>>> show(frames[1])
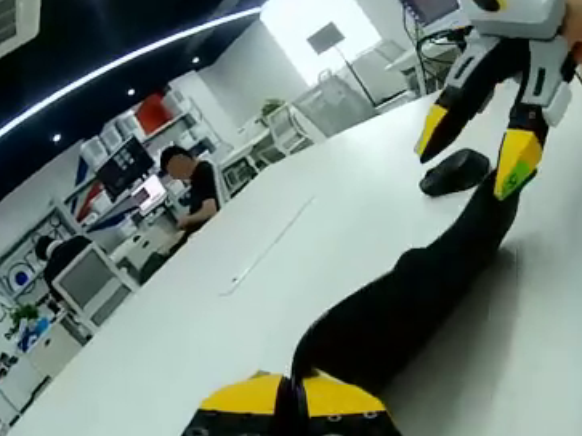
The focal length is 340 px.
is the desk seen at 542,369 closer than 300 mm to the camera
Yes.
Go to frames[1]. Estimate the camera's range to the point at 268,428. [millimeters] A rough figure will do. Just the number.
70
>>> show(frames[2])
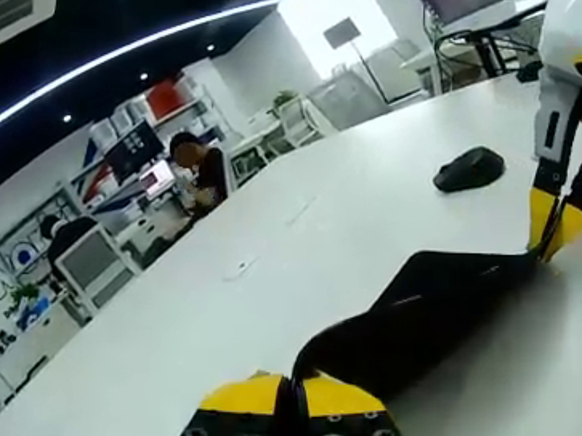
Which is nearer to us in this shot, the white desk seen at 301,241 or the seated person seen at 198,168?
white desk
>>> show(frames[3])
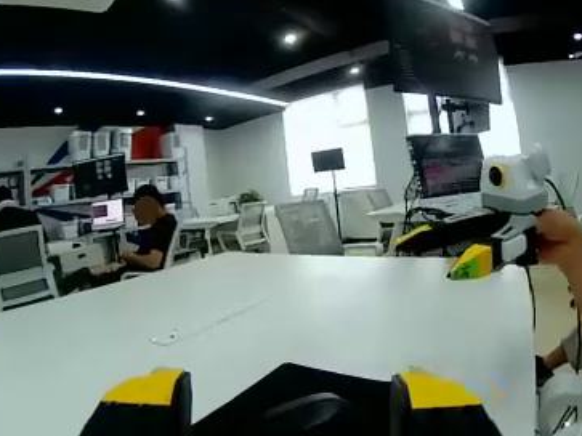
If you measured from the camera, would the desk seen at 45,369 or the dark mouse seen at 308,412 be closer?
dark mouse
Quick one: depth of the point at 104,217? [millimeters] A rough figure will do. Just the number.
2733
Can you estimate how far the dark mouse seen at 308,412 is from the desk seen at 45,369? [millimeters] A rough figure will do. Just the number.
454
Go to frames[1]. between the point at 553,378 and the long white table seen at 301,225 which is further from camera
long white table seen at 301,225
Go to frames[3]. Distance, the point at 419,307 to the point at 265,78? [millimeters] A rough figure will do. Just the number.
4953
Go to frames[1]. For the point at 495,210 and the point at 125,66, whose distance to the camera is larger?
point at 125,66
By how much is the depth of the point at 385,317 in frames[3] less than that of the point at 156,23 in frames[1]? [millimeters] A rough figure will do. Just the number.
3069
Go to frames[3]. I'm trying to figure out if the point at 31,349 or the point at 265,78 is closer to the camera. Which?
point at 31,349
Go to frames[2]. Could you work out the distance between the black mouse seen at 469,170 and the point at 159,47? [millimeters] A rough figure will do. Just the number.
5322
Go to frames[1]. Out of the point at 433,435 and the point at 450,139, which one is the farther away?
point at 450,139
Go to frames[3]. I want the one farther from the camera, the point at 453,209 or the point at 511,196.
point at 453,209
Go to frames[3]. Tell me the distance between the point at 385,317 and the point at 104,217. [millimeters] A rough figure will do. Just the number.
2846
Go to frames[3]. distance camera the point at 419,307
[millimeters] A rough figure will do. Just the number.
604
